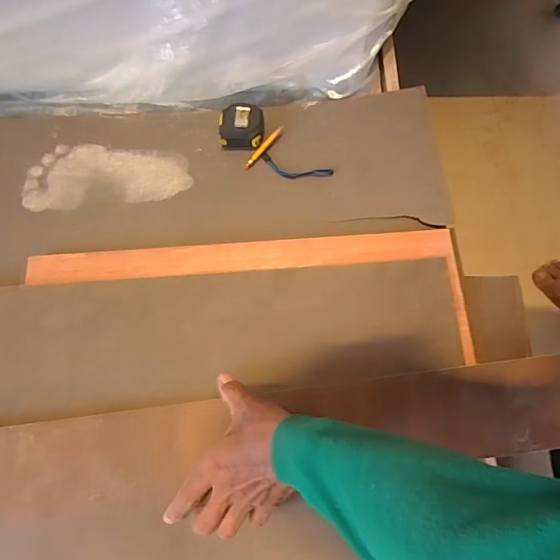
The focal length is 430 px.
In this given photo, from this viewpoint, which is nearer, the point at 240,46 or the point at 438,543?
the point at 438,543

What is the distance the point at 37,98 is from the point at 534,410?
79.0 centimetres

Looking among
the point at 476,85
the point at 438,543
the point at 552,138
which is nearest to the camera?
the point at 438,543

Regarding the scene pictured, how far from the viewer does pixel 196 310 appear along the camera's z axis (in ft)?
1.747

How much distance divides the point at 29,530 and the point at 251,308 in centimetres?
33.5

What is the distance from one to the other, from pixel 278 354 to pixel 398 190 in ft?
0.920

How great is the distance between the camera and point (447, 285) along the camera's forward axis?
0.540m

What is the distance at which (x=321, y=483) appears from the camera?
1.004ft

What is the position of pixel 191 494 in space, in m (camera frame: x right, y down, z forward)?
(-0.087, 0.210, 0.421)

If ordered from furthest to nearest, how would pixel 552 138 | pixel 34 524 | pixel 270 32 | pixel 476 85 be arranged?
pixel 476 85 > pixel 552 138 > pixel 270 32 > pixel 34 524

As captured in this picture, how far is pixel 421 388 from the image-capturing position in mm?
489

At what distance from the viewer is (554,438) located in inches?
18.52

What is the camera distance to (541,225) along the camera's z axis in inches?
38.68

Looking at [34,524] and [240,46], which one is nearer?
[34,524]

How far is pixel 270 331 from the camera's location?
0.533 m

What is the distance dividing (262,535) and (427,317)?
31.2 centimetres

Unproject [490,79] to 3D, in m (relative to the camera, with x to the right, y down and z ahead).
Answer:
(0.548, -0.524, 1.129)

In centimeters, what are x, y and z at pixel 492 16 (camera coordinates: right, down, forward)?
(51.0, -63.4, 104.0)

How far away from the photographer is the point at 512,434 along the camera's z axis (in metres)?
0.472

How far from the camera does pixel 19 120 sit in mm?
657

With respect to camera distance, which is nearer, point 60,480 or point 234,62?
point 60,480

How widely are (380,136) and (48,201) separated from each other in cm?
48.4

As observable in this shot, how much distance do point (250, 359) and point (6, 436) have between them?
27.9 centimetres
